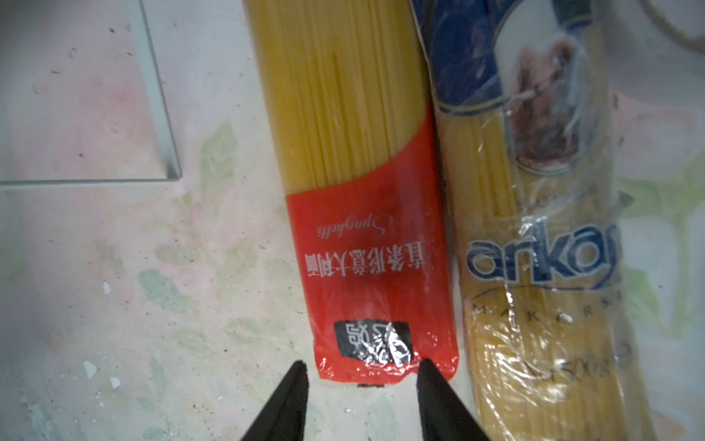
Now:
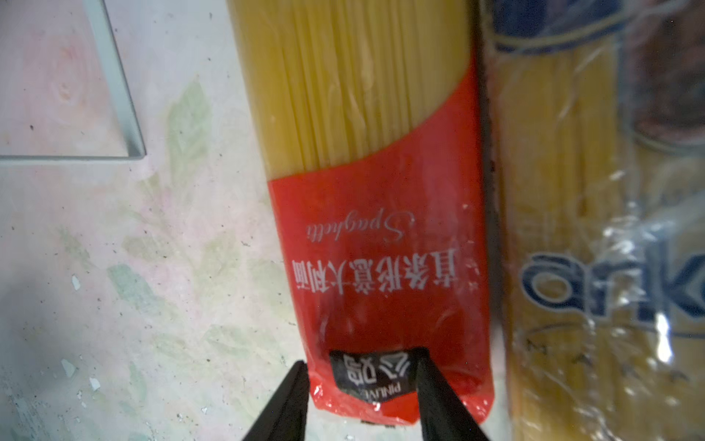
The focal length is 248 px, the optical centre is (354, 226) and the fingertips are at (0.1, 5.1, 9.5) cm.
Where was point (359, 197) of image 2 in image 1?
[356, 205]
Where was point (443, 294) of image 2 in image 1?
[415, 274]
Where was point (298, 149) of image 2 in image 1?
[312, 172]
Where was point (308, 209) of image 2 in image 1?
[319, 215]
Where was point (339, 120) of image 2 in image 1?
[342, 153]
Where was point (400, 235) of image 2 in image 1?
[383, 231]
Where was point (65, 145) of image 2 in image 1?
[110, 170]
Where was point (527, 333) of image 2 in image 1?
[473, 299]
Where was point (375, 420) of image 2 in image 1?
[369, 381]
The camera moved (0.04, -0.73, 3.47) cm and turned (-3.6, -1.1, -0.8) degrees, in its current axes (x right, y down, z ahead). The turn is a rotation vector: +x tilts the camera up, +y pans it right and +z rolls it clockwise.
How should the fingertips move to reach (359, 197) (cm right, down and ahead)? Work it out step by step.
Same point in image 1: (356, 205)
Lens distortion: small
With the camera's turn undone = (356, 205) rotated by (3.6, 1.1, 0.8) degrees = (361, 189)
Shift in y = 189 − 197 = -8 px, too small to triangulate
Estimated depth ≈ 7.8 cm
Right of the camera = (x − centre x) × depth / focal length = (359 − 354) × 7.8 / 248 = 0.2 cm
Down from the camera = (y − centre y) × depth / focal length = (197 − 226) × 7.8 / 248 = -0.9 cm
Offset = (right, down, depth) − fingertips = (0.2, -0.9, 7.8) − (0.1, 5.1, 9.5) = (0.1, -6.0, -1.7) cm
Would closing now pinch that exact spot? no
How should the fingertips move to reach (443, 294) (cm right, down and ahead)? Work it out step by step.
Same point in image 1: (415, 274)
Lens distortion: small
With the camera's turn undone = (415, 274) rotated by (3.6, 1.1, 0.8) degrees = (419, 259)
Shift in y = 259 − 294 = -35 px
Pixels from centre = 259 − 226 = 33 px
Depth = (focal length × move down − pixels from centre × move ahead) / shift = (248 × (-0.73) − 33 × 3.47) / (-35) = (-181.04 − 114.51) / (-35) = -295.55 / (-35) = 8.4 cm
Right of the camera = (x − centre x) × depth / focal length = (443 − 354) × 8.4 / 248 = 3.0 cm
Down from the camera = (y − centre y) × depth / focal length = (294 − 226) × 8.4 / 248 = 2.3 cm
Offset = (right, down, depth) − fingertips = (3.0, 2.3, 8.4) − (0.1, 5.1, 9.5) = (2.9, -2.8, -1.1) cm
Would closing now pinch that exact spot? no
